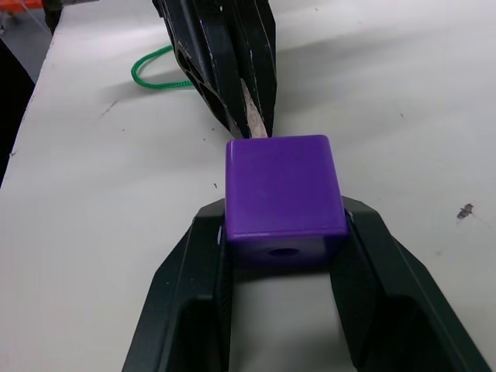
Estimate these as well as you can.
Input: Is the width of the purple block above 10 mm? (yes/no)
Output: yes
